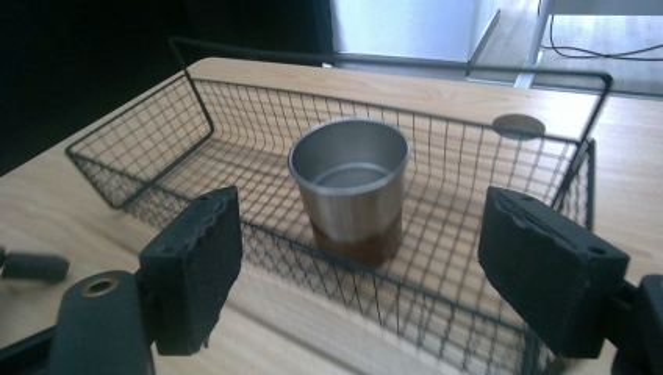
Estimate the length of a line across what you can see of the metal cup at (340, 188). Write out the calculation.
Physical size: about 6.6 cm
Endpoints: (299, 184), (402, 194)
Size in pixels = sqrt((402 - 299)^2 + (194 - 184)^2) = 103 px
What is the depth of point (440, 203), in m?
0.285
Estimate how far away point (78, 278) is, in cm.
28.8
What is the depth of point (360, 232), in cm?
22.4
